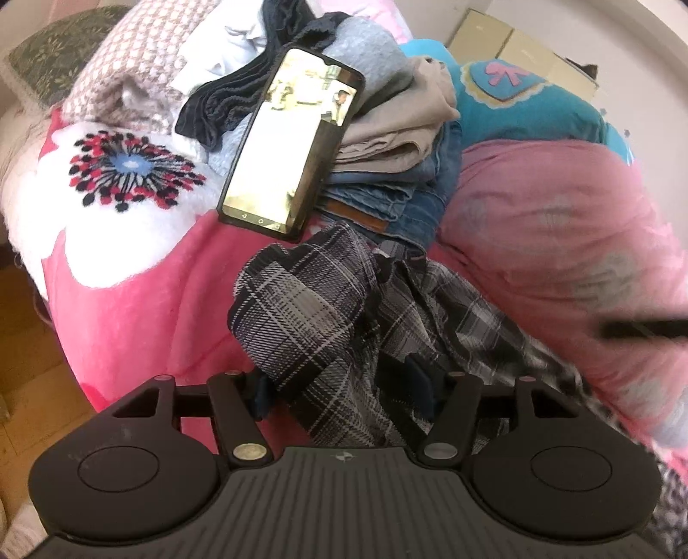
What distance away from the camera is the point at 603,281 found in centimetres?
29.1

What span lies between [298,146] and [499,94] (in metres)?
0.265

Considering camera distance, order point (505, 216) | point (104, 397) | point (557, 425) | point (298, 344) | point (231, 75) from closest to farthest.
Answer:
point (557, 425)
point (298, 344)
point (104, 397)
point (231, 75)
point (505, 216)

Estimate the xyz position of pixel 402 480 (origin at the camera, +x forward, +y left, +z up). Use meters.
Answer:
(0.054, -0.011, -0.038)

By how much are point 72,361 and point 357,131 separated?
0.279 metres

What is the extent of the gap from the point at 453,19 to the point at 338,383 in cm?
231.5

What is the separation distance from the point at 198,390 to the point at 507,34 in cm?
242.6

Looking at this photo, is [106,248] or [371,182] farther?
[371,182]

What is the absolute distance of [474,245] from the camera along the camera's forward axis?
0.372 m

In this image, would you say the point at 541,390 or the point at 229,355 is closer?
the point at 541,390

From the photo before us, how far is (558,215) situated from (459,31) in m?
2.163

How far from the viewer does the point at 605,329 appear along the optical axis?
30.0cm

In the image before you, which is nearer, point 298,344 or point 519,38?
point 298,344

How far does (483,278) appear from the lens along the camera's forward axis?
38.5cm

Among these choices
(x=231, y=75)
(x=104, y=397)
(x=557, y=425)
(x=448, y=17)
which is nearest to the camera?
(x=557, y=425)

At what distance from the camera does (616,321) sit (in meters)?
0.291

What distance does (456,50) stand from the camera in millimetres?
1678

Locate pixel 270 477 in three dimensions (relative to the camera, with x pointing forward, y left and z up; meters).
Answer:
(0.054, 0.015, -0.038)

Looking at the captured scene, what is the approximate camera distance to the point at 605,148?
0.919 feet

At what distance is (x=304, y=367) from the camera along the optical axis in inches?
4.43

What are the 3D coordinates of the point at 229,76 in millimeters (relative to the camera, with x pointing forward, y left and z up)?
(226, 101, 179)

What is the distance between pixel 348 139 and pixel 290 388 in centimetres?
21.5

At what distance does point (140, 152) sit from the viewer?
9.30 inches
